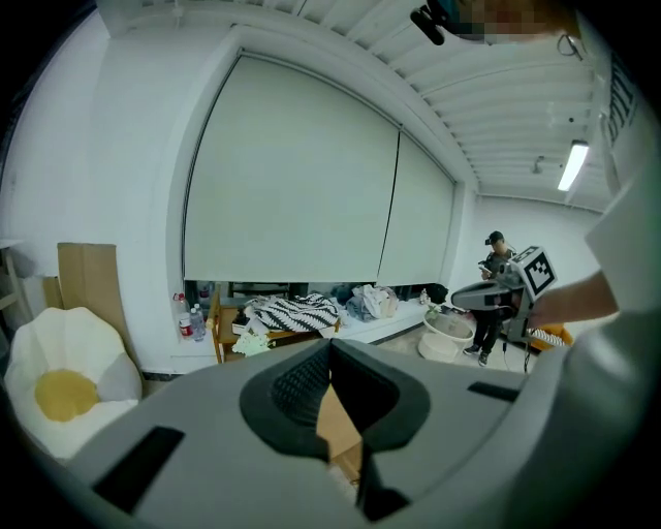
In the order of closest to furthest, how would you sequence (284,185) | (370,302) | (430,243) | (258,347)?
(258,347) → (284,185) → (370,302) → (430,243)

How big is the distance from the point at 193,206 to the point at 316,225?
880mm

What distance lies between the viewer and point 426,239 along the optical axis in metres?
2.06

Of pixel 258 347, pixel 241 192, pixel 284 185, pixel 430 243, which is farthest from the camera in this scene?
pixel 430 243

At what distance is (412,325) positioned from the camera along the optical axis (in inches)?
81.19

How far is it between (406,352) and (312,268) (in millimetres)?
1521

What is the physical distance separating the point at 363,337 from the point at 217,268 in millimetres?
1452

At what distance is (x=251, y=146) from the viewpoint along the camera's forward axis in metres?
0.84

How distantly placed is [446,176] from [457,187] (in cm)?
43.3

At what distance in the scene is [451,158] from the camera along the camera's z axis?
5.647ft

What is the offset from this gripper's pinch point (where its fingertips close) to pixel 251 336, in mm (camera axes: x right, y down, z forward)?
(-322, 232, 443)

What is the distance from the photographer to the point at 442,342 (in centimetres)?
149.3

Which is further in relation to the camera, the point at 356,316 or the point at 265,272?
the point at 356,316

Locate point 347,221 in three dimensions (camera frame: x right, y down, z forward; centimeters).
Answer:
(15.3, -38.3, 134.2)

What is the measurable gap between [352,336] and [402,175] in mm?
1845

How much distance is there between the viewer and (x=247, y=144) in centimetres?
82.3

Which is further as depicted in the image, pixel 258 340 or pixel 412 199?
pixel 412 199

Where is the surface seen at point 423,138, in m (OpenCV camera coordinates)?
(1.208, -1.627, 1.503)

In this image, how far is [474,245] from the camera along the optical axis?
9.587 feet

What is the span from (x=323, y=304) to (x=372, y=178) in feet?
4.10

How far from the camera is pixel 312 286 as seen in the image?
5.837ft

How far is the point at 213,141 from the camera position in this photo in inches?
28.01

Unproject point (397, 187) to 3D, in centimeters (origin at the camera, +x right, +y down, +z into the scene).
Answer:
(74.7, -86.6, 156.0)

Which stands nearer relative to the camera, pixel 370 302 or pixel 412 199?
pixel 370 302

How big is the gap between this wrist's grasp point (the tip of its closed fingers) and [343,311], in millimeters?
1407

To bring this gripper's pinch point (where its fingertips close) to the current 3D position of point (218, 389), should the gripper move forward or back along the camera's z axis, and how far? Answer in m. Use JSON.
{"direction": "back", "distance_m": 0.072}

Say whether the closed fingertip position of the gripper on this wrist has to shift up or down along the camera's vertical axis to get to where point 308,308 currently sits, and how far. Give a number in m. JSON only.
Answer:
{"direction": "down", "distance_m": 0.205}
